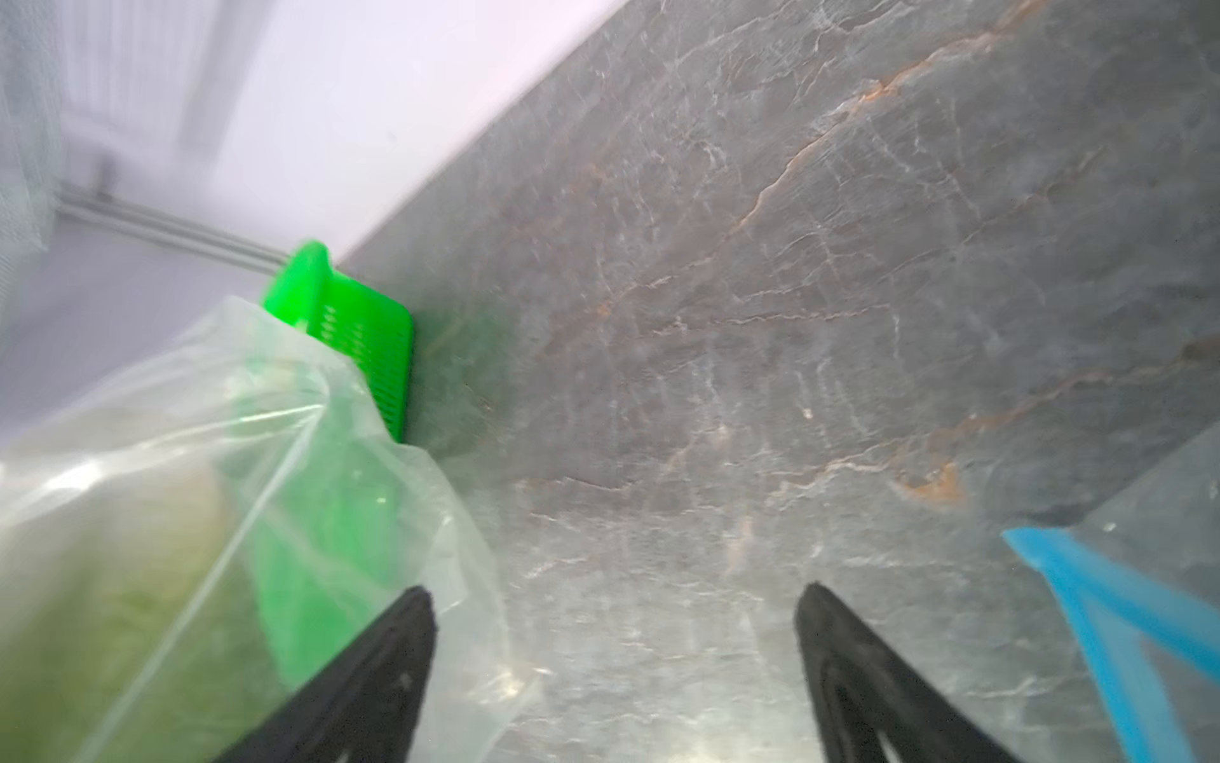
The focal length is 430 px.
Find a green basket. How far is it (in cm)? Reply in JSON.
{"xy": [353, 319], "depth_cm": 37.9}
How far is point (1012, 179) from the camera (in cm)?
14.6
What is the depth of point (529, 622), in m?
0.261
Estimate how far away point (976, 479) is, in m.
0.140
